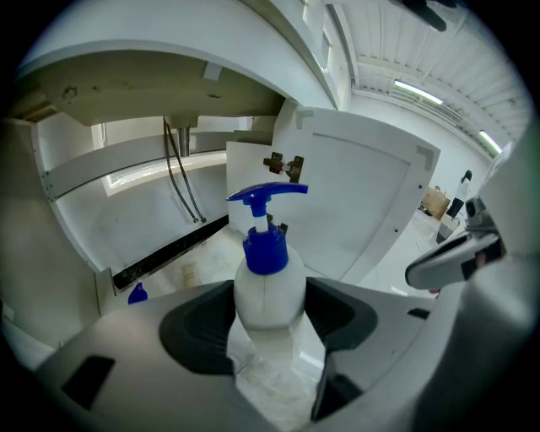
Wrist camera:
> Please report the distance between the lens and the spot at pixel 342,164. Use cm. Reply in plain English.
21.6 cm, roughly.
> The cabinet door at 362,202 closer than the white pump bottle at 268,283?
No
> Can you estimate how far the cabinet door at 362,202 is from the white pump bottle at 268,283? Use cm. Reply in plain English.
About 24.9 cm apart.
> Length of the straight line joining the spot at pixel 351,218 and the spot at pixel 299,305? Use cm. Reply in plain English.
Just about 24.0 cm.
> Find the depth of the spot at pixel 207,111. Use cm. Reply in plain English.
It's 25.7 cm away.
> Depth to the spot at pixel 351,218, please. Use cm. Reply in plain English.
Approximately 24.7 cm.
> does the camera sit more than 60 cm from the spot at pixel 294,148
No
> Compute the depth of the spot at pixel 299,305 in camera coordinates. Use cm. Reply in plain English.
Roughly 7.2 cm from the viewpoint.
